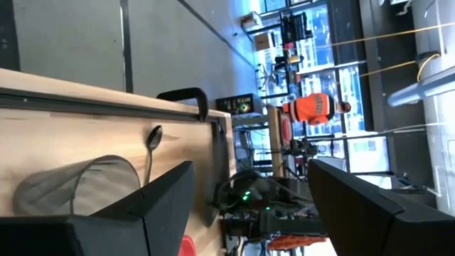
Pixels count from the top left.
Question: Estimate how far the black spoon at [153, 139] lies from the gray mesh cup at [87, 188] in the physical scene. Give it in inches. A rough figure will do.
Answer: 8 in

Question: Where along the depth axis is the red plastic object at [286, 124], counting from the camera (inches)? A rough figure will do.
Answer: 92 in

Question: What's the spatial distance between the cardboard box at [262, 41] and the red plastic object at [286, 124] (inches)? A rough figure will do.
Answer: 122 in

